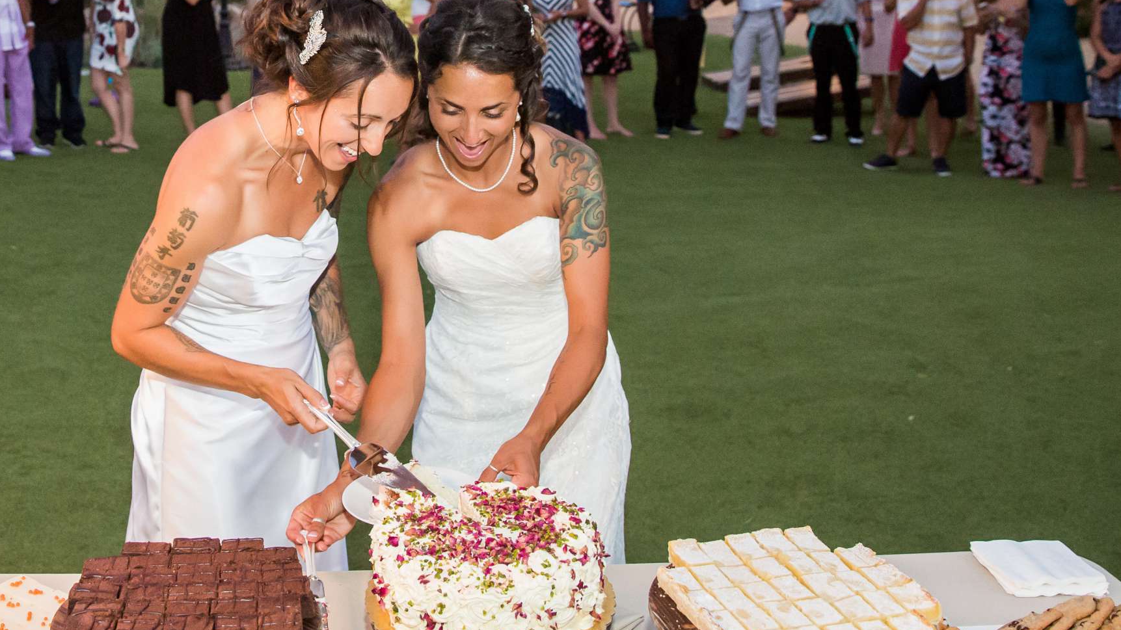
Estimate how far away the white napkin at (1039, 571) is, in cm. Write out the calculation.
Edges: (971, 542), (1108, 593)
Real size ≈ 27.9 cm
Size in pixels = sqrt((1108 - 971)^2 + (593 - 542)^2) = 146 px
Focal length ≈ 1380 px
Depth = focal length * real size / size in pixels = 1380 * 27.9 / 146 = 263.7 cm
